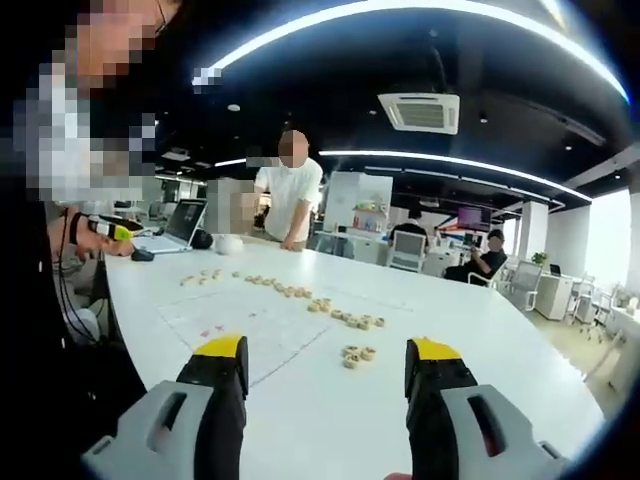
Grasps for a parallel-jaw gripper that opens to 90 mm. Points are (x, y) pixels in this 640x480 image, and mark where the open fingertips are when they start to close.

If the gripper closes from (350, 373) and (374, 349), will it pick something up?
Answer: Yes

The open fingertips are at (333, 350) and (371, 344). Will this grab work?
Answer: No

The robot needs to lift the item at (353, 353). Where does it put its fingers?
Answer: [[337, 358], [377, 353]]

